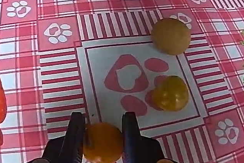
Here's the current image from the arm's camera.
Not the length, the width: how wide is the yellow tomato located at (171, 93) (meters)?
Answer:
0.023 m
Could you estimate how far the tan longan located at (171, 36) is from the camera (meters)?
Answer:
0.153 m
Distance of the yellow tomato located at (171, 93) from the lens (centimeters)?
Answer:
13.4 cm
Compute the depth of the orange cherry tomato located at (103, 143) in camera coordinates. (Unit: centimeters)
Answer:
11.7 cm
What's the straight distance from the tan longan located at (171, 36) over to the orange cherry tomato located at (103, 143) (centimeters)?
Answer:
8.2 cm
